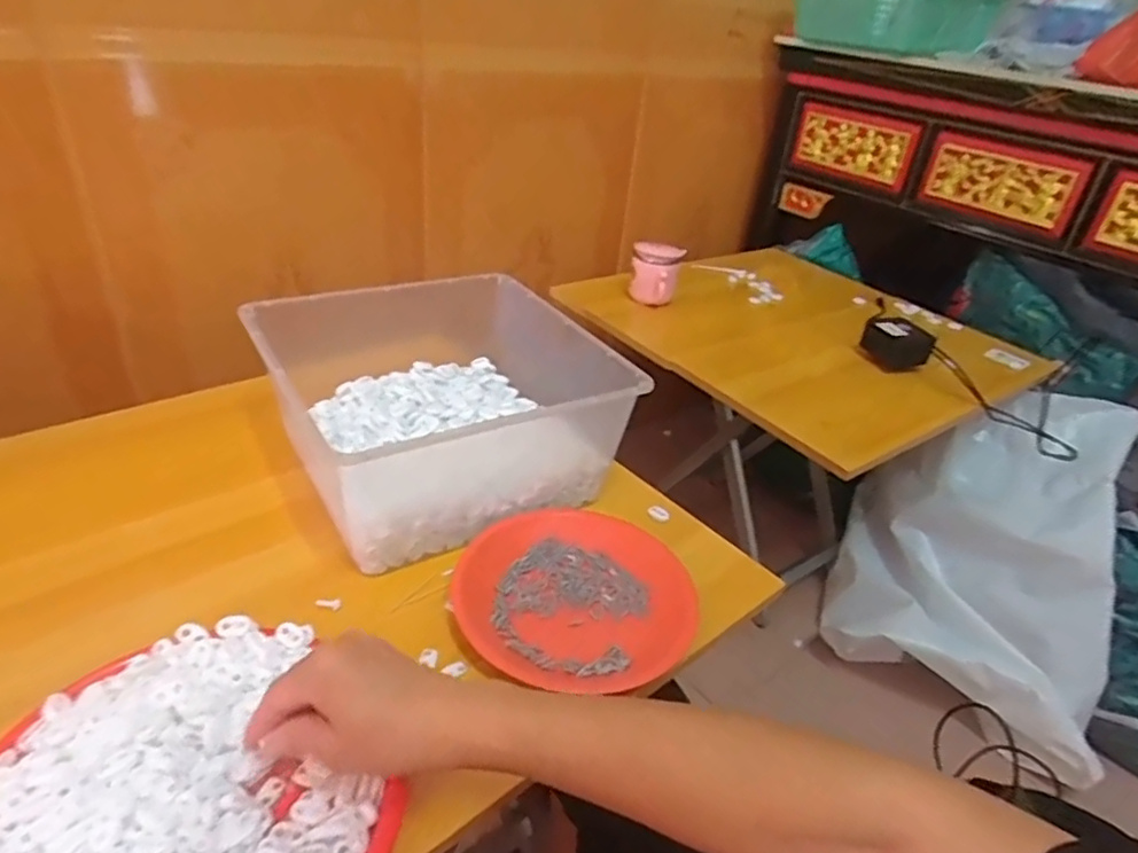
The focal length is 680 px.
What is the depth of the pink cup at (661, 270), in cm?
113.7
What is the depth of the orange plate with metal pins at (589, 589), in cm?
58.5
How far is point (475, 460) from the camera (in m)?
0.62
